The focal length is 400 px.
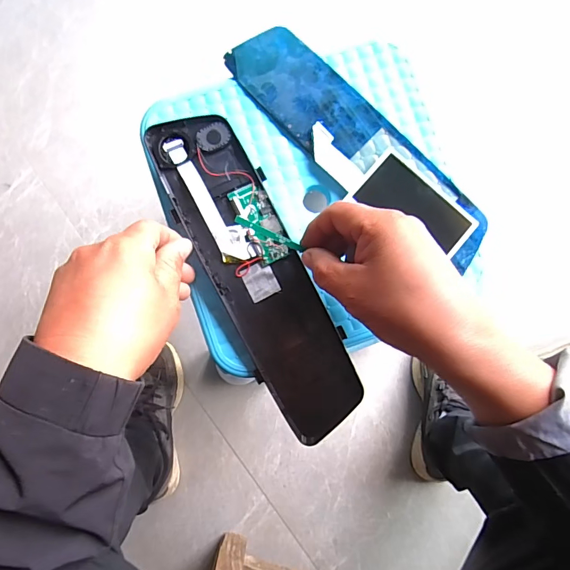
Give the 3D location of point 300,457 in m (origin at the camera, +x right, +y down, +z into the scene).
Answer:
(0.031, 0.341, 0.786)

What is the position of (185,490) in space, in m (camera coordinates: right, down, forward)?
(-0.194, 0.403, 0.777)

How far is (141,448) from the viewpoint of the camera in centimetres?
62.3

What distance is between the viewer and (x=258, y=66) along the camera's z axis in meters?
0.36

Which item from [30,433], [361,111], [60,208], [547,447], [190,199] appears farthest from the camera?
[60,208]

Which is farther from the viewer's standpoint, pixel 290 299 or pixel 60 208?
pixel 60 208

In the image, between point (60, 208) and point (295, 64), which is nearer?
point (295, 64)

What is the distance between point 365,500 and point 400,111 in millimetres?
727

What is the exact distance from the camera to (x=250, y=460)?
780 millimetres

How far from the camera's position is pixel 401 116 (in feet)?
1.20

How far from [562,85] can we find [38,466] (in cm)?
145.9

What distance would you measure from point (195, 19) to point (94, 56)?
0.739ft

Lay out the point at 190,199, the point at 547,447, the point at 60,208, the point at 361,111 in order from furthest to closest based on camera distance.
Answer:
the point at 60,208 > the point at 361,111 > the point at 190,199 > the point at 547,447

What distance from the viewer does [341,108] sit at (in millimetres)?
360

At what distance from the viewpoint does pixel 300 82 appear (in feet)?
1.19

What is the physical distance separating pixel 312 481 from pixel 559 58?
50.97 inches

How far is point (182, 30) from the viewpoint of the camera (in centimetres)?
84.2

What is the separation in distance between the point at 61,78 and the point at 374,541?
1119 millimetres

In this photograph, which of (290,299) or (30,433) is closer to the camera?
(30,433)

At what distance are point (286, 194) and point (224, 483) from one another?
2.104 feet

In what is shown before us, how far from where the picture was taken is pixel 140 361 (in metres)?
0.24

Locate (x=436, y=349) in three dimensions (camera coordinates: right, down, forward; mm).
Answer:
(88, 37, 230)

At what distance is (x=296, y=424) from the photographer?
0.34 metres
